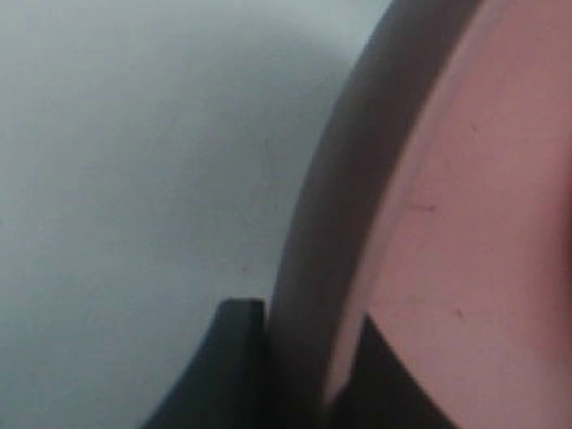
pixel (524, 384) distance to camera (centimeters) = 16.1
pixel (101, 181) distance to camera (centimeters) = 25.9
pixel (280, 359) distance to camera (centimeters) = 10.0
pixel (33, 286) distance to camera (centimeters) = 25.2
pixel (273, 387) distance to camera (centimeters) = 10.1
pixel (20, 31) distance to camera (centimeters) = 23.1
